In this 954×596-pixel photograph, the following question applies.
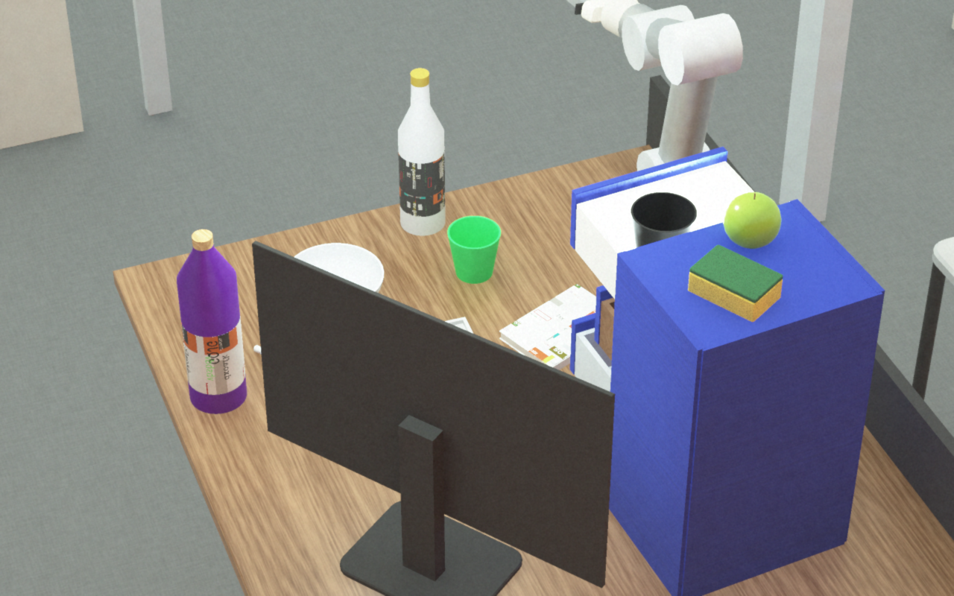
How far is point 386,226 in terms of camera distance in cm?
371.7

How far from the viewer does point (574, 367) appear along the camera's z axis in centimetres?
323.0

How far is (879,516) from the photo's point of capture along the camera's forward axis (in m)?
3.19

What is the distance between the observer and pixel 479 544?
313.7cm

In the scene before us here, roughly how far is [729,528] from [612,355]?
11.20 inches

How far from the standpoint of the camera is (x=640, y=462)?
3044 millimetres

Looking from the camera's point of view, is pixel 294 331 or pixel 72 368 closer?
pixel 294 331

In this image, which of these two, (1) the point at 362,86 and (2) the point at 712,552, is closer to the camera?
(2) the point at 712,552

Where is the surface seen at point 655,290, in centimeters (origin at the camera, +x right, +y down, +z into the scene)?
(23.1, -0.9, 285.6)

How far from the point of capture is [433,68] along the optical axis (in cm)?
544.2

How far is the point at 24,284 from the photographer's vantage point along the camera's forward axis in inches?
188.87

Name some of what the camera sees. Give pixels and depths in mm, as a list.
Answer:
- book (550, 327): 3492 mm

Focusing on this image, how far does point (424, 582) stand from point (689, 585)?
368 millimetres

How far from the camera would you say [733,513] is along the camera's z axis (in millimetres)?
2993

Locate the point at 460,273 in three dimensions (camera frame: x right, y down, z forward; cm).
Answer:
(-2.7, -4.1, 359.4)

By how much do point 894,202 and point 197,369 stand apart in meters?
2.22

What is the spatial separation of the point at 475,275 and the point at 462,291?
34mm

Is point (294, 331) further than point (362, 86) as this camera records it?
No
